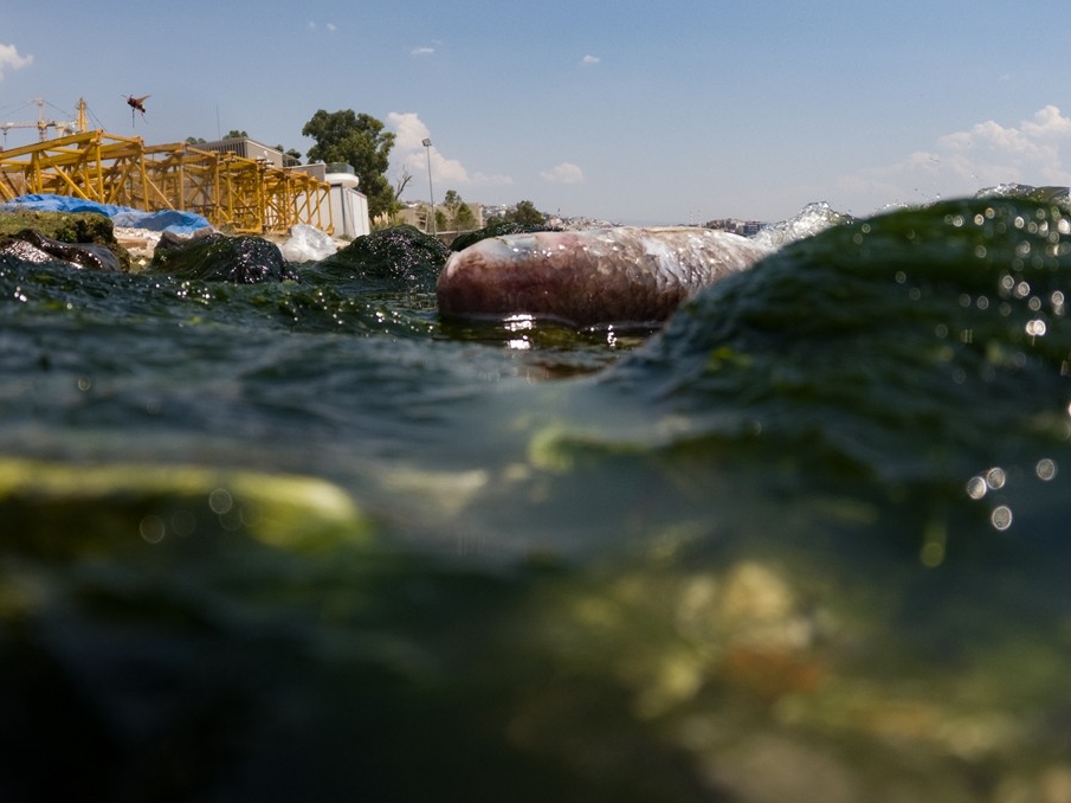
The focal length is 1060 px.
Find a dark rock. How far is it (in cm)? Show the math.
Pixel: (223, 258)
Endpoints: (154, 252), (295, 270)
Size in the image = √((295 - 154)² + (270 - 252)²) = 142 px
True size ≈ 35.0 cm
Depth = focal length · true size / size in the image = 1060 · 35.0 / 142 = 261.3 cm
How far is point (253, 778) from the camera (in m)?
0.69
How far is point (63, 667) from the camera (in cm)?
69.9
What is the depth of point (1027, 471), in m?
0.81
